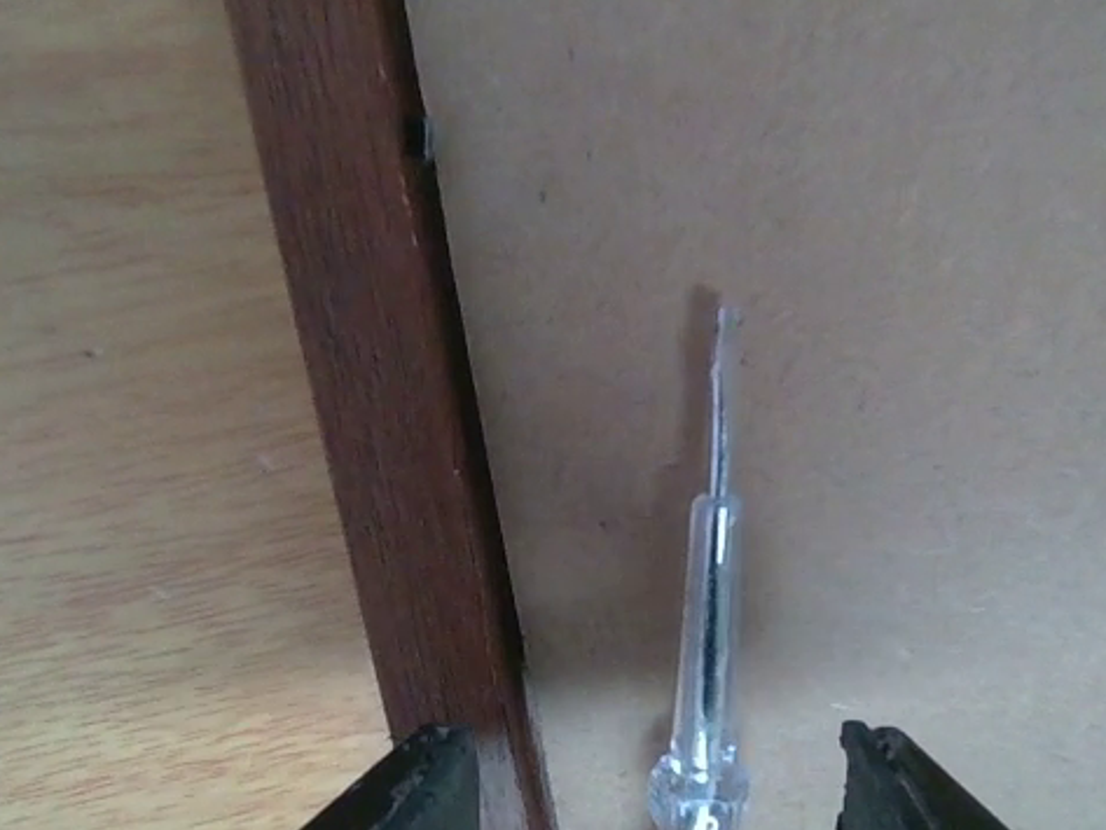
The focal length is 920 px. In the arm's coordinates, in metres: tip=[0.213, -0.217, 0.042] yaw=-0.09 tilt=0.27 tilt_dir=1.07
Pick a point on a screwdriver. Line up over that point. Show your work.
Screwdriver: at (700, 786)
Going straight down, the gripper lands at: (639, 663)
Offset right in the image ≈ 0.008 m
Offset up in the image ≈ -0.016 m
Image right, in the arm's axes = (cos(yaw), sin(yaw)) = (cos(-0.09), sin(-0.09)) = (0.996, -0.090)
Image up, in the arm's axes = (-sin(yaw), cos(yaw)) = (0.090, 0.996)
Move = offset right * image right + offset up * image up = 0.008 * (0.996, -0.090) + (-0.016) * (0.090, 0.996) = (0.007, -0.017) m
Goal = tip + move = (0.213, -0.217) + (0.007, -0.017) = (0.220, -0.234) m
Distance to move = sqrt(0.007^2 + (-0.017)^2) = 0.018 m
Lined up already (within 0.02 m)? 0.018 < 0.02, so yes
